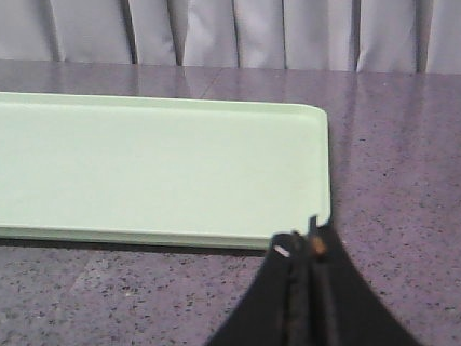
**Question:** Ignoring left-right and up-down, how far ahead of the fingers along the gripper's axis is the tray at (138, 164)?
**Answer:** 11.1 inches.

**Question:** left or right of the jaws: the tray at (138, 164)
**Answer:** Left.

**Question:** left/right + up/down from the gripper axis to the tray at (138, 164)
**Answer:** Left 5.0 inches, then down 4.1 inches.

